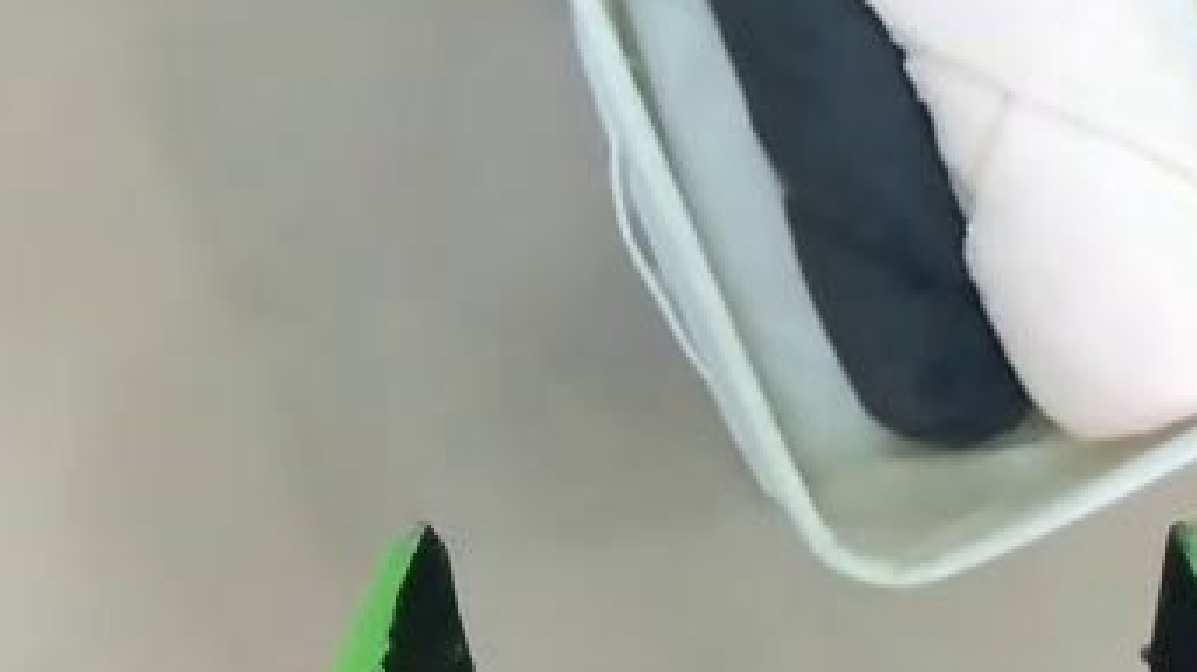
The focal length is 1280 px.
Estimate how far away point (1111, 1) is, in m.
0.339
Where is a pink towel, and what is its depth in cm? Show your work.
Position in the image: (1118, 243)
Opposite edges: (932, 116), (1160, 15)
Apparent size = √((1160 − 932)² + (116 − 15)²) = 249 px
Actual size ≈ 7.0 cm
Distance from the camera = focal length × actual size ÷ apparent size = 1280 × 7.0 ÷ 249 = 36.0 cm
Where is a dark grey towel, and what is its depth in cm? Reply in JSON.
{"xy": [845, 134], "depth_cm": 39.2}
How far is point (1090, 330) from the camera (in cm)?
34.3
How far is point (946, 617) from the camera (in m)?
0.469
